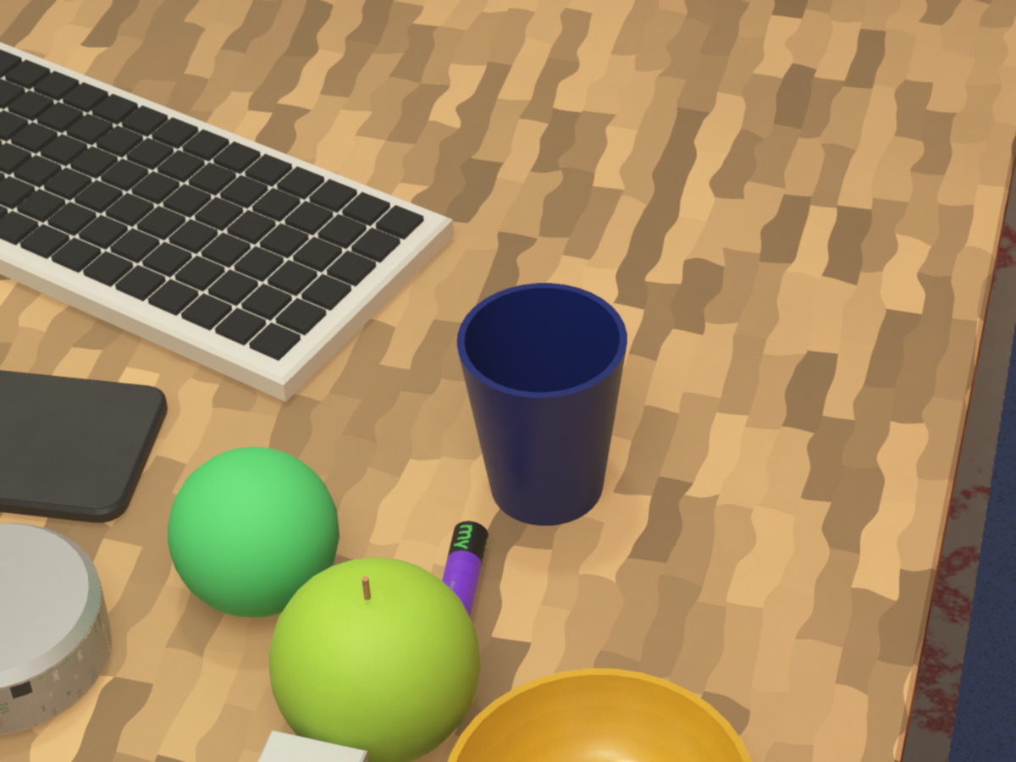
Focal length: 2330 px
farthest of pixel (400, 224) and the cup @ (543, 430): pixel (400, 224)
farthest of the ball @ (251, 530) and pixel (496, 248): pixel (496, 248)
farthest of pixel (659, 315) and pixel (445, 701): pixel (659, 315)
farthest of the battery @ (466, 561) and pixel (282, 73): pixel (282, 73)
